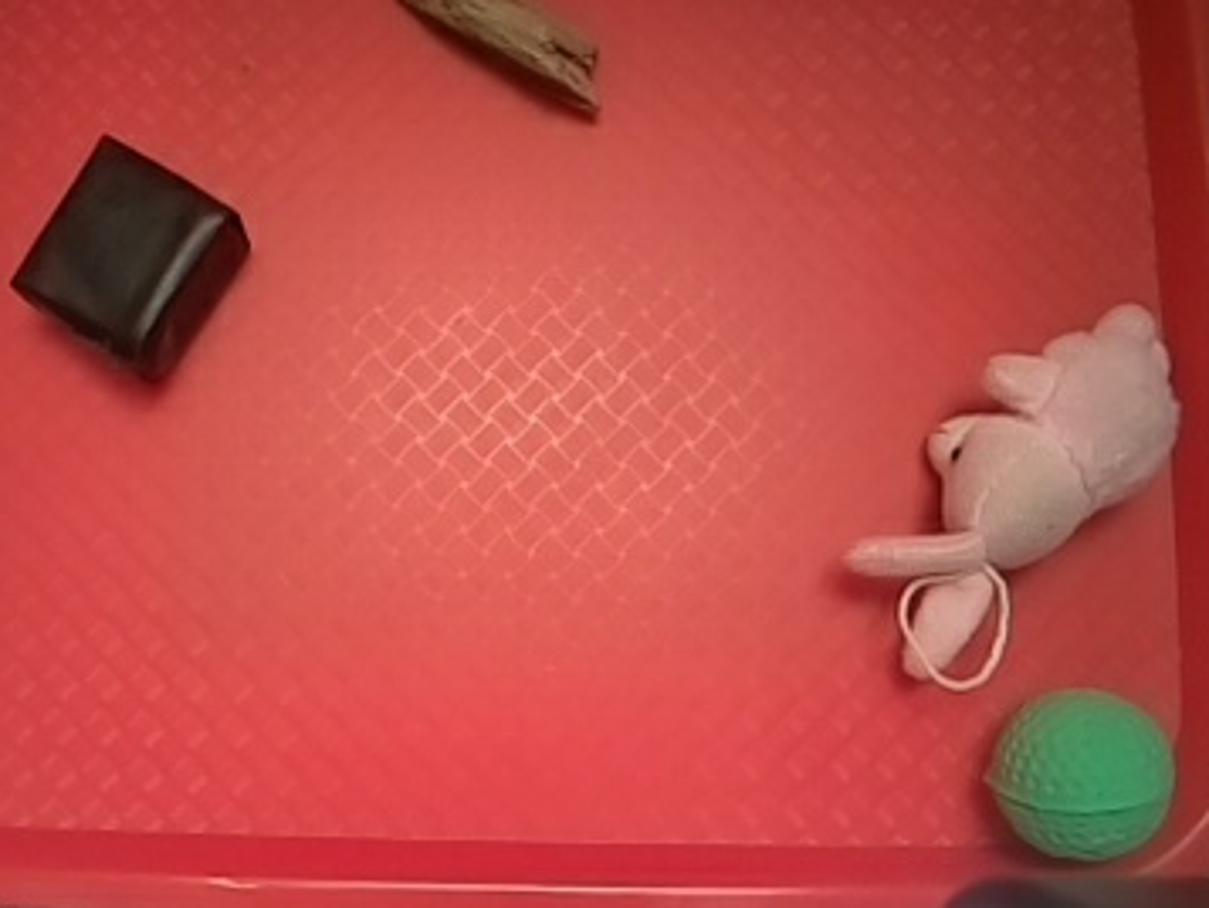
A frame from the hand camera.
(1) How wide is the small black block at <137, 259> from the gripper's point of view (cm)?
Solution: Best guess: 4.6 cm.
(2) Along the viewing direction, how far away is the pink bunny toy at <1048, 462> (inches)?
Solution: Close to 10.5 in.
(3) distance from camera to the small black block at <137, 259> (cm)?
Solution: The depth is 27.7 cm.
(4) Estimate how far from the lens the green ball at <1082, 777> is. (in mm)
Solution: The camera is 260 mm from the green ball at <1082, 777>.
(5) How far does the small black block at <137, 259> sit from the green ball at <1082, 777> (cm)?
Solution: It comes to 26.2 cm.
